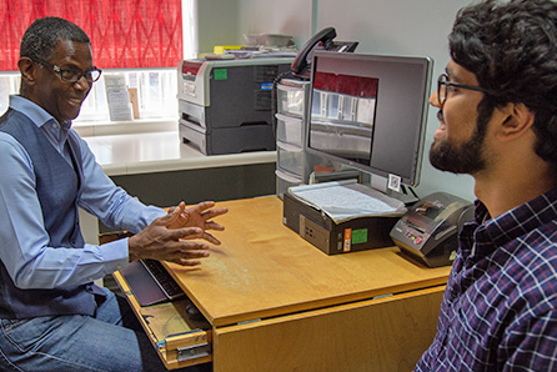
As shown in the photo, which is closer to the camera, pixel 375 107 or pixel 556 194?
pixel 556 194

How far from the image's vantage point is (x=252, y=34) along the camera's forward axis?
10.3 feet

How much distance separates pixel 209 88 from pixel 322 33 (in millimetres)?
558

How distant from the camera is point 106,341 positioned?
148cm

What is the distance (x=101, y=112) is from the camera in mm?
3333

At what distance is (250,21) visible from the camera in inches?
129

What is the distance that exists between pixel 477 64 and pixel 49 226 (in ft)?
3.71

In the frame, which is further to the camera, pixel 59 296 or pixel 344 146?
pixel 344 146

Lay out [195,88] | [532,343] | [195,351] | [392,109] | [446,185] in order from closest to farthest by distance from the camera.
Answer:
[532,343]
[195,351]
[392,109]
[446,185]
[195,88]

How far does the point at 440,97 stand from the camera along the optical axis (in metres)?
1.12

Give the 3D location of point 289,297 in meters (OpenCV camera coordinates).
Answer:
(0.02, 0.26, 1.38)

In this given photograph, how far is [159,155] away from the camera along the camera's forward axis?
2568 mm

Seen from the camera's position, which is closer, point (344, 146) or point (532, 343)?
point (532, 343)

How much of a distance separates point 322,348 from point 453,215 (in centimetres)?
51

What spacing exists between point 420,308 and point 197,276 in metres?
0.58

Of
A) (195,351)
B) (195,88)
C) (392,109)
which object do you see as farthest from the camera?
(195,88)

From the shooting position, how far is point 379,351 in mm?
1488

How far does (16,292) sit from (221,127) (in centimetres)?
126

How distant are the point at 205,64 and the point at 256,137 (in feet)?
1.31

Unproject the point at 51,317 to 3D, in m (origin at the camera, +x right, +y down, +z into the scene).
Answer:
(-0.59, 0.34, 1.49)

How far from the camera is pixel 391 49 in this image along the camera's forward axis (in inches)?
83.6

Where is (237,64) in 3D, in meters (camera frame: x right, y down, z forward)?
(-0.17, -0.52, 2.48)

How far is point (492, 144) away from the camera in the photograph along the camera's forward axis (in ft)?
3.38
